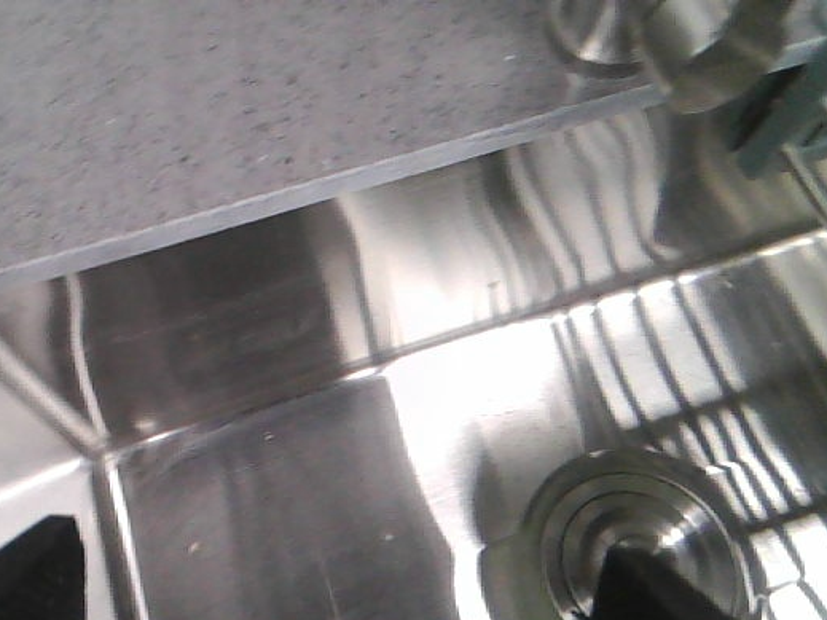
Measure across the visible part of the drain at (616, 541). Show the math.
Real size ≈ 12.1 cm
Edges: (540, 550), (737, 528)
Apparent size = √((737 − 540)² + (550 − 528)²) = 198 px
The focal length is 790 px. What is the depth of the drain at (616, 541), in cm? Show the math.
Distance from the camera = focal length × real size / apparent size = 790 × 12.1 / 198 = 48.3 cm
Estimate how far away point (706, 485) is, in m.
0.492
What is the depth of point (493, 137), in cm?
34.2
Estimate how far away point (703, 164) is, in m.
0.423
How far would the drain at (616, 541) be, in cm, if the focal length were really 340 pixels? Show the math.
Distance from the camera = focal length × real size / apparent size = 340 × 12.1 / 198 = 20.8 cm
